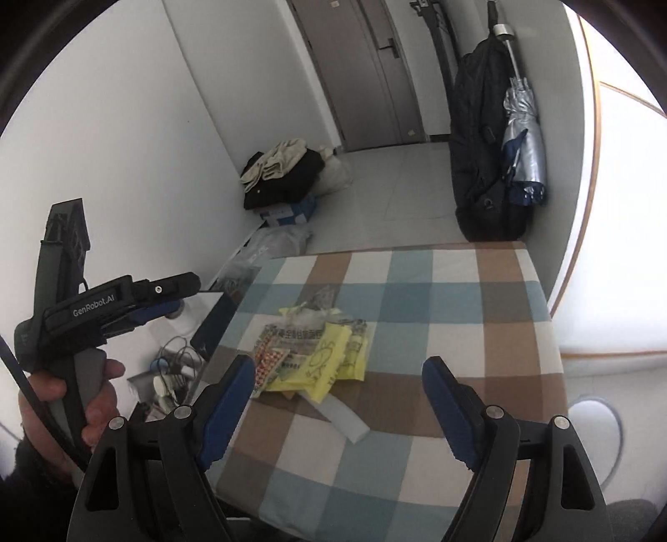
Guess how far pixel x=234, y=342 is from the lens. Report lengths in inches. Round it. Pixel x=234, y=342 sits about 14 inches away.
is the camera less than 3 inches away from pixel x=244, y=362 Nope.
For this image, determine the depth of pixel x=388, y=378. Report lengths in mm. Roughly 251 millimetres.
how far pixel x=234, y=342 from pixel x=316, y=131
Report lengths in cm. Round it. The distance is about 227 centimetres.
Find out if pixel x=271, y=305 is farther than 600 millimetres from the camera Nope.
